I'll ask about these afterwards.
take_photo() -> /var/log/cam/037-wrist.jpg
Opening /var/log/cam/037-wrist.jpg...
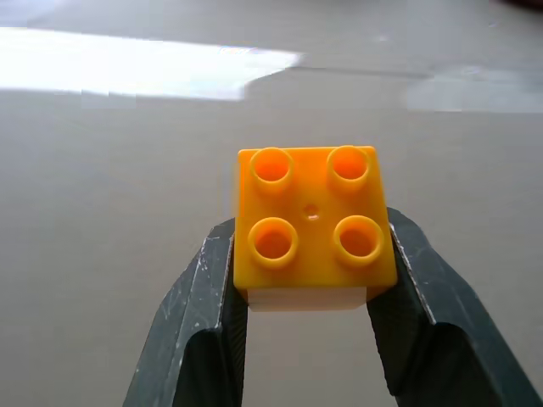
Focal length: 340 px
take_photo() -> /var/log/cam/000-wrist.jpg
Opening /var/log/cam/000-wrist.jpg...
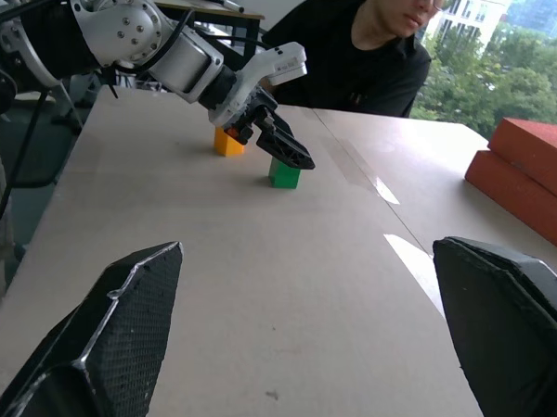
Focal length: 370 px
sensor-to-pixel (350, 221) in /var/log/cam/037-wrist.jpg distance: 0.07 m.
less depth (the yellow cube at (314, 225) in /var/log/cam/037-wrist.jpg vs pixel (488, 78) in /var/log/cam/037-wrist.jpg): The yellow cube at (314, 225) in /var/log/cam/037-wrist.jpg.
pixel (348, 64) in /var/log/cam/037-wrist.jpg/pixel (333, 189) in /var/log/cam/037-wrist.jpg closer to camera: Pixel (333, 189) in /var/log/cam/037-wrist.jpg.
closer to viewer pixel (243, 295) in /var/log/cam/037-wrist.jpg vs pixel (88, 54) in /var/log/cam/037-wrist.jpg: Pixel (243, 295) in /var/log/cam/037-wrist.jpg.
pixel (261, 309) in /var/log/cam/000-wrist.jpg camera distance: 0.29 m.
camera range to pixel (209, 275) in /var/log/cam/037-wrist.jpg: 0.07 m.
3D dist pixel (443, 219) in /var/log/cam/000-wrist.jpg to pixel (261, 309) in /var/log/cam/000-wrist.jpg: 0.29 m.
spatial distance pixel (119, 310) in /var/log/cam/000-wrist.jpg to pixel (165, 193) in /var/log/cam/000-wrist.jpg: 0.35 m.
